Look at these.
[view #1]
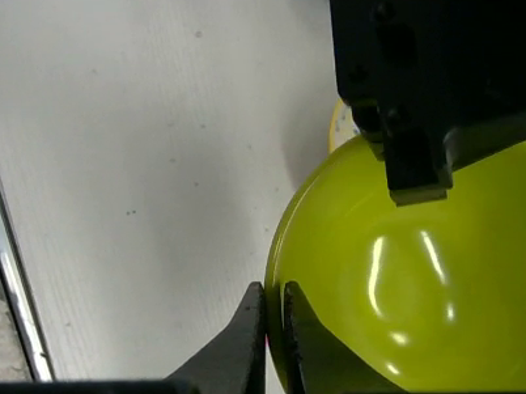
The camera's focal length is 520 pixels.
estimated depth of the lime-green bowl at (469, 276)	18.4cm
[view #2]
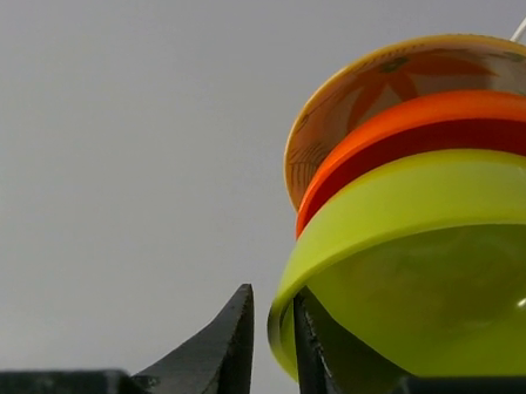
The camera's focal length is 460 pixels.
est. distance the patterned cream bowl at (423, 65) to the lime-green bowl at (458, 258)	7.3cm
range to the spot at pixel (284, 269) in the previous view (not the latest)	15.1cm
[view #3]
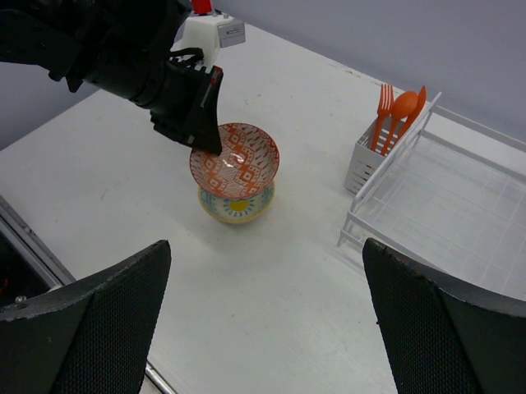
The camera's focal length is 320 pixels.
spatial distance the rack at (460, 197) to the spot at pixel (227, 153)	39.8cm
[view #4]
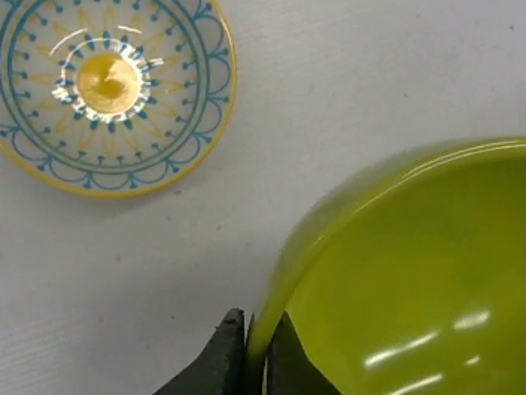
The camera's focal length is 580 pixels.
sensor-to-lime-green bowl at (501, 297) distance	17.0cm
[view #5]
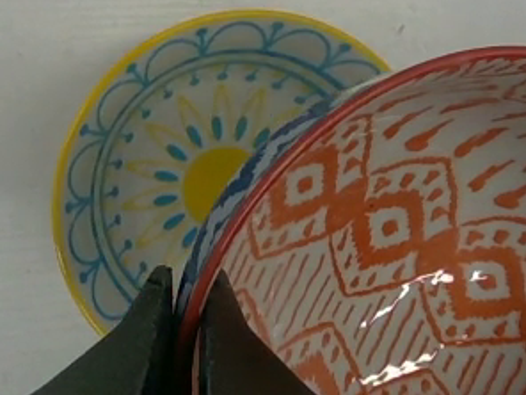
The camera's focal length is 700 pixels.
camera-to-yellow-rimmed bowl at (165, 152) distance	24.5cm
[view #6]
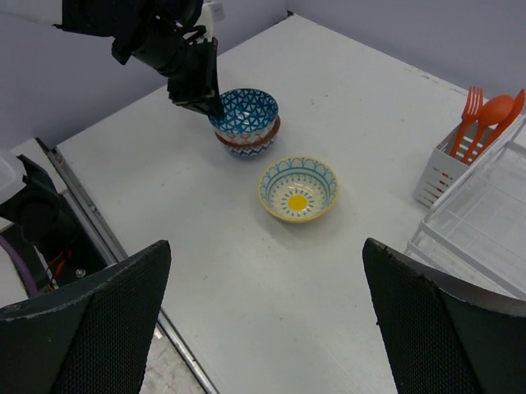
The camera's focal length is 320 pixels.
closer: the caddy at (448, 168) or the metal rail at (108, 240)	the caddy
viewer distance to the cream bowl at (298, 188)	53.8cm
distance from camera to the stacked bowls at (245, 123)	58.5cm
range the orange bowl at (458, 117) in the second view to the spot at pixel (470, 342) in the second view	9.2cm
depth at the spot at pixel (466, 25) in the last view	60.8cm
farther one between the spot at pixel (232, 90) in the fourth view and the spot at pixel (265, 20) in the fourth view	the spot at pixel (265, 20) in the fourth view
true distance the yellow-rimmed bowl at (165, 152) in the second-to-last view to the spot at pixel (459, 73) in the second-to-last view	13.5cm
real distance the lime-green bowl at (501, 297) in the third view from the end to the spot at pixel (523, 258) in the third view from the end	1.5cm
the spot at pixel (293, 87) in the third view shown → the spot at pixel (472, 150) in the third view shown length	38.2cm
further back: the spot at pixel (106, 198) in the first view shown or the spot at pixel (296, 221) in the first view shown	the spot at pixel (106, 198) in the first view shown
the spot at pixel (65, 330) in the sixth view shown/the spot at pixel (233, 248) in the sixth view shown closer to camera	the spot at pixel (65, 330) in the sixth view shown
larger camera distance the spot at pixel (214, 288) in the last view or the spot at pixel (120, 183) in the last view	the spot at pixel (120, 183) in the last view
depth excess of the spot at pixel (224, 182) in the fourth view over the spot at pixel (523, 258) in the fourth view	18.4cm
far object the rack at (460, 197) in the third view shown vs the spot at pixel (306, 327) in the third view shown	the rack at (460, 197) in the third view shown
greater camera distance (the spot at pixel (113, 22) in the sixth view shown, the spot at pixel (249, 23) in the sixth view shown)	the spot at pixel (249, 23) in the sixth view shown
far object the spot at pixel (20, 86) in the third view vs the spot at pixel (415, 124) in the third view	the spot at pixel (20, 86) in the third view
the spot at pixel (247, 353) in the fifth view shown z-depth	9.8cm
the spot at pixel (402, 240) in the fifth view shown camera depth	17.4cm
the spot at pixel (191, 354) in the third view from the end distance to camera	11.2cm
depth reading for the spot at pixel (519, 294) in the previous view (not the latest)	17.5cm
